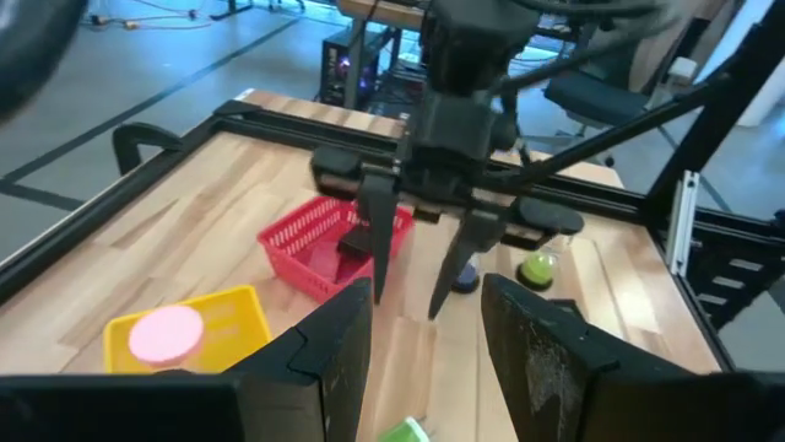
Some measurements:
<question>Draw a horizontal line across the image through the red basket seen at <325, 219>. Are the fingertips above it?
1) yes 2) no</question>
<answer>2</answer>
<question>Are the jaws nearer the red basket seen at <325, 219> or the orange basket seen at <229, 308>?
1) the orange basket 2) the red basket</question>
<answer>1</answer>
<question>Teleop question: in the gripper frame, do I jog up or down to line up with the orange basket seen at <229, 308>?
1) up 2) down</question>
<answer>2</answer>
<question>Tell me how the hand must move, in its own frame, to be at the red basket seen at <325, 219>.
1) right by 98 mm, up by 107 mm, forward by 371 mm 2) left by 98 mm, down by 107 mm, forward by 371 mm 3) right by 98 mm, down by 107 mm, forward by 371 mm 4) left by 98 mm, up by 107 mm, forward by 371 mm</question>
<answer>2</answer>
